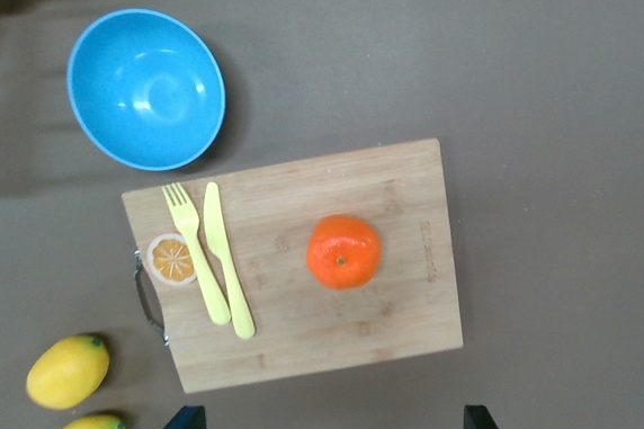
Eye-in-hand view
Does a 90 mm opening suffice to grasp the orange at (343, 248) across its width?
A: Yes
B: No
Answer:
A
